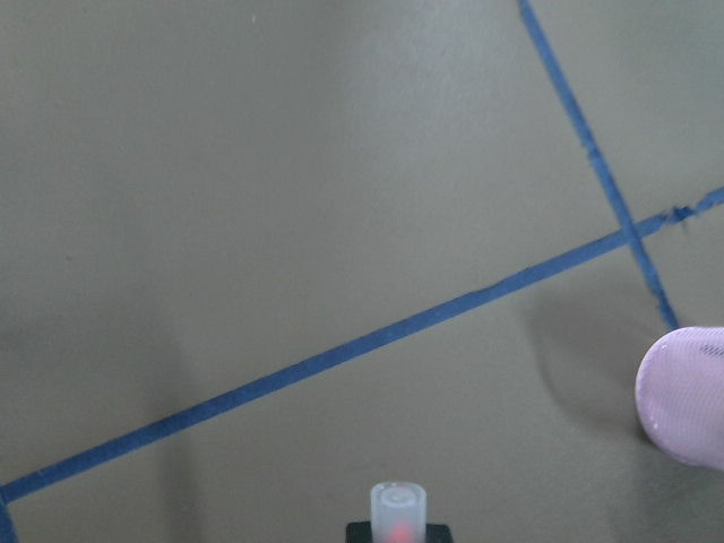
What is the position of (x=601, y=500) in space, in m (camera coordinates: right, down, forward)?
(0.142, 0.134, 0.312)

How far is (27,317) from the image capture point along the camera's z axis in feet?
0.984

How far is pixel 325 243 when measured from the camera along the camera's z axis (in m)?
0.319

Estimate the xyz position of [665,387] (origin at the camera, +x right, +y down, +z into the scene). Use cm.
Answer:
(17.4, 6.5, 30.2)

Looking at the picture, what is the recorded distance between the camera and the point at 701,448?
11.25 inches

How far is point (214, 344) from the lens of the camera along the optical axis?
30.6cm

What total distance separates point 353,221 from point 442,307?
0.076m

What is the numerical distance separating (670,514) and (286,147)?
32.1 centimetres

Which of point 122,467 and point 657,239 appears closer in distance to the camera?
point 122,467

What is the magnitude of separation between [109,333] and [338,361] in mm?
133

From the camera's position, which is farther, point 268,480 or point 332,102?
point 332,102

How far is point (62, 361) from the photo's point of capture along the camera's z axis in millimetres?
298

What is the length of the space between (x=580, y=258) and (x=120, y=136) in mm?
293

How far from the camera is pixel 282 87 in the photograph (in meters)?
0.331

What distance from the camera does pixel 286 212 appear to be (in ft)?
1.051

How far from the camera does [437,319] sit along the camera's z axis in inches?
12.53

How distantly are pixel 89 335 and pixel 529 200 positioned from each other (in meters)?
0.277

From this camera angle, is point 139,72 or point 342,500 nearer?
point 342,500

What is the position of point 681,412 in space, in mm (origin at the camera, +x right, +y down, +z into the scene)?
(178, 77, 292)

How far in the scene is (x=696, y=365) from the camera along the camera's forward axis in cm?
29.3

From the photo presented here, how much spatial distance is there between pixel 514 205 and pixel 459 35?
118 mm
